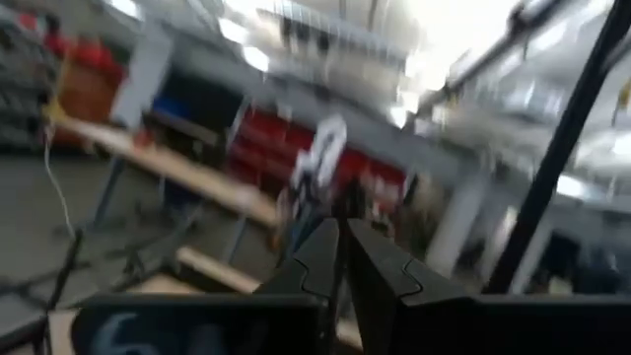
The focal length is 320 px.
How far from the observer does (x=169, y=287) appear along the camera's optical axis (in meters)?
0.74

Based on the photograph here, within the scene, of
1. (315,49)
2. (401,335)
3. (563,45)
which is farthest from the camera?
(315,49)

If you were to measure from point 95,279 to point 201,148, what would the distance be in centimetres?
167.9

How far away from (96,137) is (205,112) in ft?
7.84

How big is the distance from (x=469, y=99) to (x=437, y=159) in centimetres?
106.6

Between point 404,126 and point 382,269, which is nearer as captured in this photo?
point 382,269

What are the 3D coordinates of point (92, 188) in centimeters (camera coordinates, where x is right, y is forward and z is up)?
(-250.9, 351.9, -9.5)

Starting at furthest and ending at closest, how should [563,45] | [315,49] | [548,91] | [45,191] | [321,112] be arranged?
[321,112] > [315,49] > [548,91] > [45,191] > [563,45]

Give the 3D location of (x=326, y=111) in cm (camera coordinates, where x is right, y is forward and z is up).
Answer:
(13.7, 478.4, 102.3)

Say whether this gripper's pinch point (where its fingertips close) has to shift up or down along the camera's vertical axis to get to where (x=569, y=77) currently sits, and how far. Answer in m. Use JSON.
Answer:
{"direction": "up", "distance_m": 1.039}

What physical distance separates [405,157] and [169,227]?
3333 millimetres

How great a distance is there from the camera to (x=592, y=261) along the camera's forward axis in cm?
411.1

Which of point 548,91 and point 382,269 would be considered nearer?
point 382,269

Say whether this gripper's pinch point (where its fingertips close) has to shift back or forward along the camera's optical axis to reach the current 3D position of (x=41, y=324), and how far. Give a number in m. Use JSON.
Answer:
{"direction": "forward", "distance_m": 0.340}

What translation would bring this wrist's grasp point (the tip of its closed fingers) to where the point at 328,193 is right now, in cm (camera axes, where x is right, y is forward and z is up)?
(1.3, 55.6, -0.9)

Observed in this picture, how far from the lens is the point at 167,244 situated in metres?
3.17

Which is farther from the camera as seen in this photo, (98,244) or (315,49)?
(315,49)

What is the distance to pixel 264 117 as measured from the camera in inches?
187.05

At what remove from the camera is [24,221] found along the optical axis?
2492 mm

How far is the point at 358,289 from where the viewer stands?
0.09 m

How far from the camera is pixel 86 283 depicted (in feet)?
7.07

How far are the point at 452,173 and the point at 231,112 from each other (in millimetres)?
3429

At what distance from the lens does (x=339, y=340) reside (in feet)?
2.46

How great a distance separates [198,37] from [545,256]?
18.890 ft

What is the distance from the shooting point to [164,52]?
458.3 centimetres

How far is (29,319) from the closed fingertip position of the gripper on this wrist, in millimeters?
572

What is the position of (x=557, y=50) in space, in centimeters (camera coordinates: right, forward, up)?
(221.7, 291.8, 119.7)
